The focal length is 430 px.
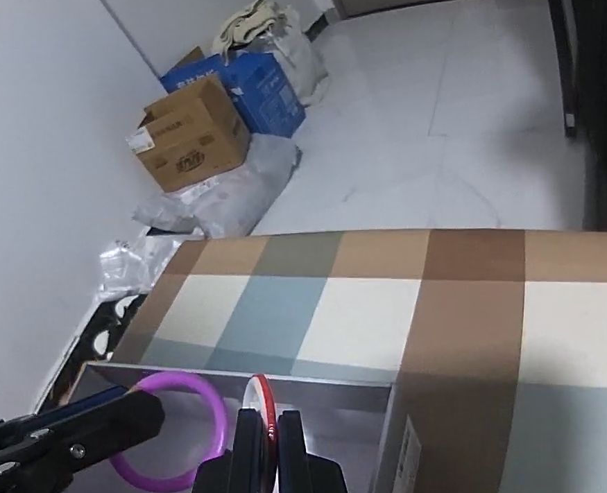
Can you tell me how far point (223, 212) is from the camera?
103.0cm

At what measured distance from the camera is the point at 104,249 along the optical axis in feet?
3.506

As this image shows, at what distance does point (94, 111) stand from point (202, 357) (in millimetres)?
1024

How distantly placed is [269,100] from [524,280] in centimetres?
117.3

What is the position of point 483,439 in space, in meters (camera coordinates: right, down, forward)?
(0.083, 0.083, 0.166)

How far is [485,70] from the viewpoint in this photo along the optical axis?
1.251m

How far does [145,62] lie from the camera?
119.6 cm

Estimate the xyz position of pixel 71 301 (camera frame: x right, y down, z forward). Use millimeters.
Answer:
(-594, 127, 977)

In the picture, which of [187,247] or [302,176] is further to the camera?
[302,176]

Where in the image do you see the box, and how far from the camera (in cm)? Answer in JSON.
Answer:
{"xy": [327, 406], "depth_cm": 16.8}

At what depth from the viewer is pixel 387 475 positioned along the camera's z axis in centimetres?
12.5

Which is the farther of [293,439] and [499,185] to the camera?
[499,185]

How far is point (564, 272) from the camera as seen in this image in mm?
208

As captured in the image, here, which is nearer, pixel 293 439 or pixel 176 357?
pixel 293 439

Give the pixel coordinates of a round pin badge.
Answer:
[267,406]

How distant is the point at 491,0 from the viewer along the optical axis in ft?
5.723

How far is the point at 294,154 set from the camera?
1214 millimetres

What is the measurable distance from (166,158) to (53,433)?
106.4 cm

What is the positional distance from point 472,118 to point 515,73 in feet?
1.012
